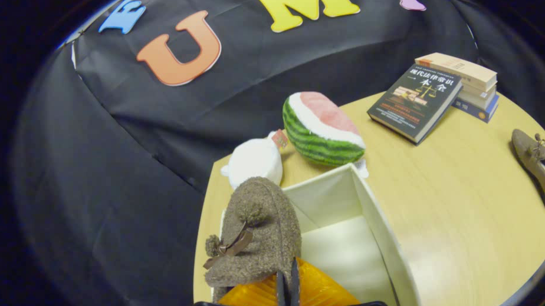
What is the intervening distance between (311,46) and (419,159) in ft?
1.791

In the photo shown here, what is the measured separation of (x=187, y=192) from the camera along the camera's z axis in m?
0.876

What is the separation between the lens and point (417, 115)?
351mm

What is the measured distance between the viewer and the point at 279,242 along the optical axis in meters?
0.122

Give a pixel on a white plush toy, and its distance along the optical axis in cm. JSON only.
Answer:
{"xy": [255, 160], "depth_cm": 43.1}

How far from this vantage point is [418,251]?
0.632 feet

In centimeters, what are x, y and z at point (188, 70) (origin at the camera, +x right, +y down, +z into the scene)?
(-32.8, -36.7, 60.7)

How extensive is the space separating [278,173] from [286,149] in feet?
0.523

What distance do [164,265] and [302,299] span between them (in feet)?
2.791

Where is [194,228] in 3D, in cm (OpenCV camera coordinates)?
(-40.2, 41.5, 82.2)

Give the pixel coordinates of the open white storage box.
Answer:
[384,242]

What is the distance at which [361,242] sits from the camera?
254 millimetres

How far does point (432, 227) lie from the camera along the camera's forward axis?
0.209 metres

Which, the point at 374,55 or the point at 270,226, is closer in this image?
the point at 270,226

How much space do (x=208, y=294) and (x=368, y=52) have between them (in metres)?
1.010

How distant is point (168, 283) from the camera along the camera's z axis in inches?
21.21

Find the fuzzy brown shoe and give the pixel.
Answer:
(258, 233)

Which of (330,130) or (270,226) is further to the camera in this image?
(330,130)

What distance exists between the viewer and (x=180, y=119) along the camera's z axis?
2.372ft

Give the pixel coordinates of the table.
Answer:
(461, 207)

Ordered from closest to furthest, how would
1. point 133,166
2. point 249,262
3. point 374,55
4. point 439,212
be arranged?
1. point 249,262
2. point 439,212
3. point 374,55
4. point 133,166

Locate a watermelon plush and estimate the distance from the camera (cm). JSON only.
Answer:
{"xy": [321, 129], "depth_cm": 37.1}
